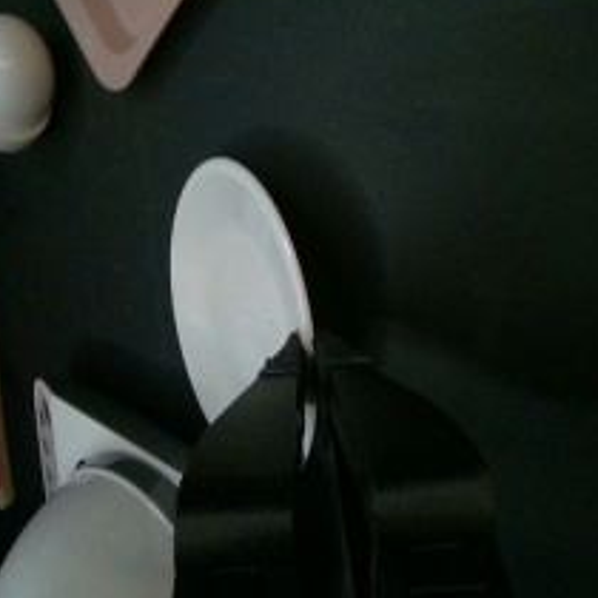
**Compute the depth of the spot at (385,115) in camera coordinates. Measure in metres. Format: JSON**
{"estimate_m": 0.151}

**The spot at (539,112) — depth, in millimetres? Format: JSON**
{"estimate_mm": 128}

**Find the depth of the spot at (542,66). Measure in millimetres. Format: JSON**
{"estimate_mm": 125}

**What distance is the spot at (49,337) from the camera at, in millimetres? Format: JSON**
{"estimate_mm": 291}

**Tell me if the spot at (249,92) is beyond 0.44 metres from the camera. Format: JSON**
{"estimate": false}

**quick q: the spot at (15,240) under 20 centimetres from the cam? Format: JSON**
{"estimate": false}

